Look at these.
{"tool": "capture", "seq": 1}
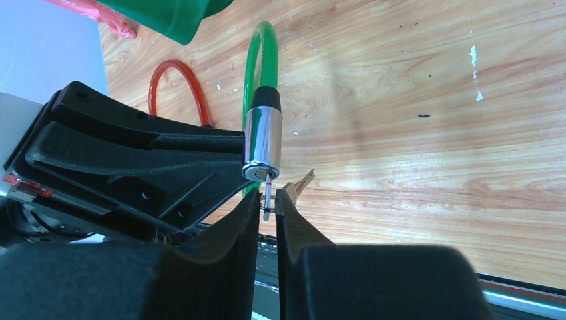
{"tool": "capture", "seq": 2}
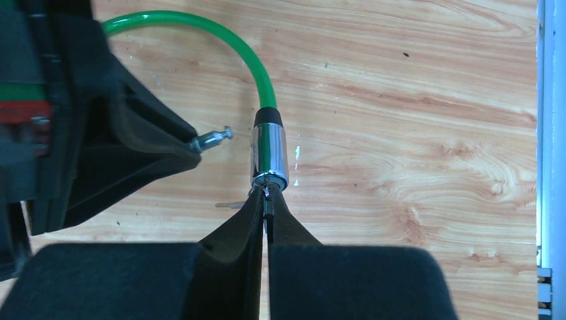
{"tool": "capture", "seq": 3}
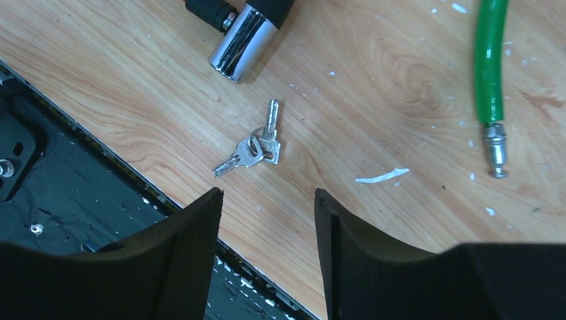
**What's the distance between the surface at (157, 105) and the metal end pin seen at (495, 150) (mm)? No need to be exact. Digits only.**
215

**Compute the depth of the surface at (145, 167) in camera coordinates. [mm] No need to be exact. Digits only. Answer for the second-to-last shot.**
137

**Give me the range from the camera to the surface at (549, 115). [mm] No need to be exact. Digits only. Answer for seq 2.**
365

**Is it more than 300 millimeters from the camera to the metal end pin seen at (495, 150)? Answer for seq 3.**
No.

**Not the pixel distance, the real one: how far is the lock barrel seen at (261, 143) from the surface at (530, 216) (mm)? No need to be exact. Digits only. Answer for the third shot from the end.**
210

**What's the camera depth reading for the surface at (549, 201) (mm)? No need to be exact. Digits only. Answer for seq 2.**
345

